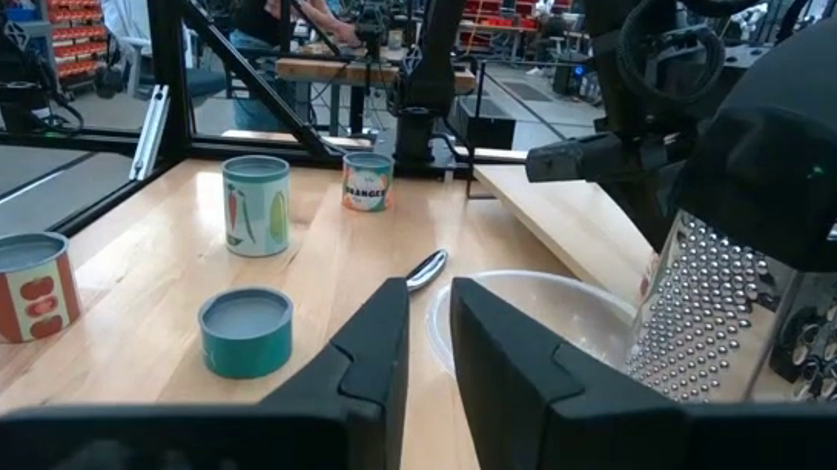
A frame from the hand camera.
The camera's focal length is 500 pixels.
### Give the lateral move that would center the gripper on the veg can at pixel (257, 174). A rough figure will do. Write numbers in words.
left by one hundred thirty-three millimetres

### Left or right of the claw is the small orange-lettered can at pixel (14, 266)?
left

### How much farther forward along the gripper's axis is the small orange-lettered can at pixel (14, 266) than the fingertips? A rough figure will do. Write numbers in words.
two hundred twenty-five millimetres

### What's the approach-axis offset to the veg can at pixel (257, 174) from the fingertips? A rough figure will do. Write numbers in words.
three hundred sixty millimetres

